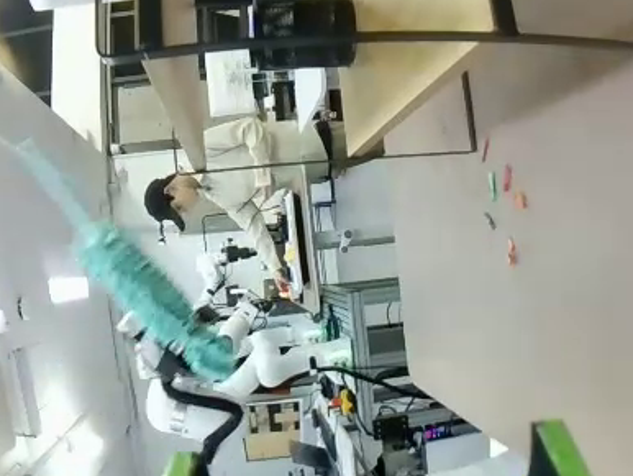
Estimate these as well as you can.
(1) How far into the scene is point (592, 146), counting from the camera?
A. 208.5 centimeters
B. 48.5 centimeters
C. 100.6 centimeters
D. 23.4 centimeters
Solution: B
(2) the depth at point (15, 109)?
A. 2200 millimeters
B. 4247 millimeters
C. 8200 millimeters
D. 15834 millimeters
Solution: B
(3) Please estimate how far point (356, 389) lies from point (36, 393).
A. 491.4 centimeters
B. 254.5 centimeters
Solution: B
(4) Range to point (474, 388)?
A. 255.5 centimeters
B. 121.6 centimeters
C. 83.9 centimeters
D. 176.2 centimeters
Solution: C
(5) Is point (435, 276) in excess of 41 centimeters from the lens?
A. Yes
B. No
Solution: A
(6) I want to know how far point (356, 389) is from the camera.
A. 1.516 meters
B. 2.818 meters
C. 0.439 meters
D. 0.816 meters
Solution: B
